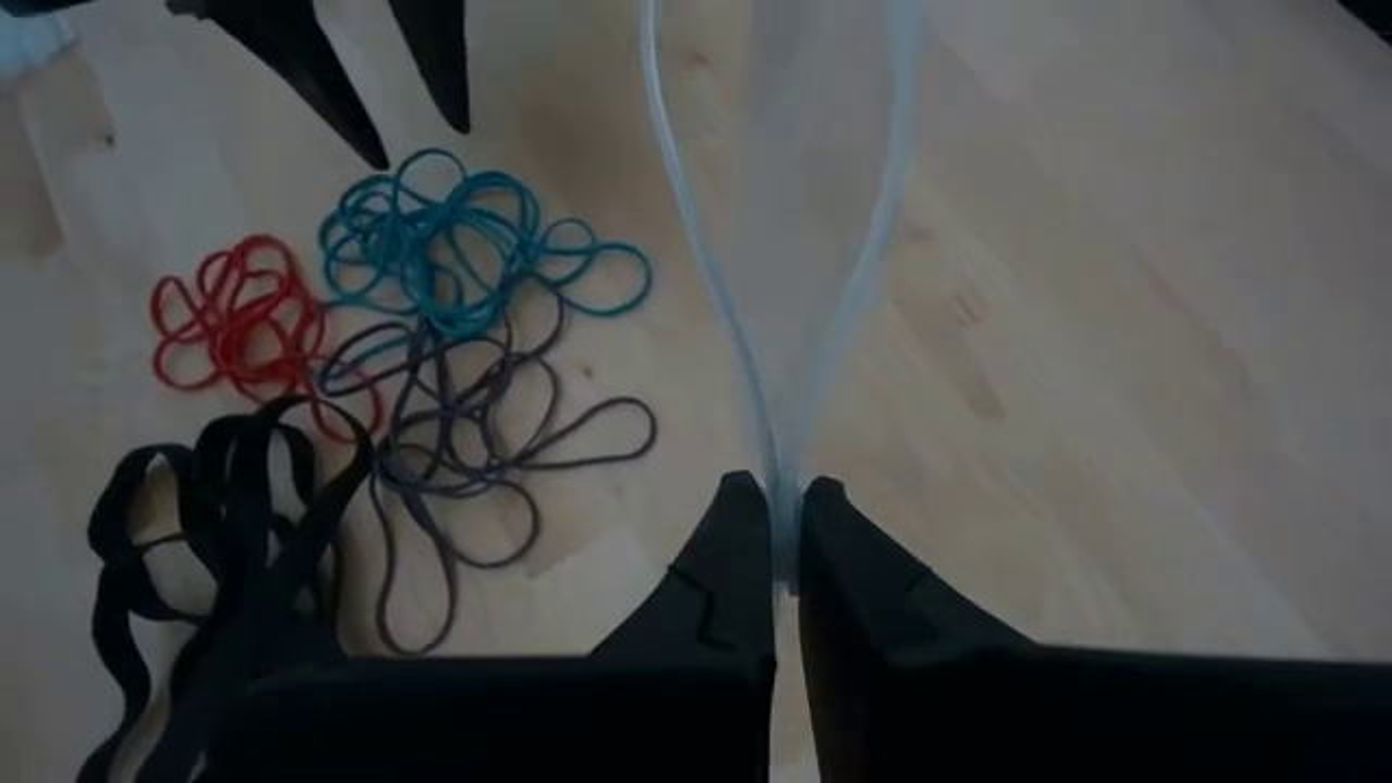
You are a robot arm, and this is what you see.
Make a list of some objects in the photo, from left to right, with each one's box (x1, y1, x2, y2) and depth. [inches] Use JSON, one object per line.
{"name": "black elastic band", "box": [78, 398, 372, 783], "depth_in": 10.1}
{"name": "red rubber band", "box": [148, 235, 352, 442], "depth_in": 12.3}
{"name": "black elastic band", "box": [318, 291, 657, 655], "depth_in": 11.0}

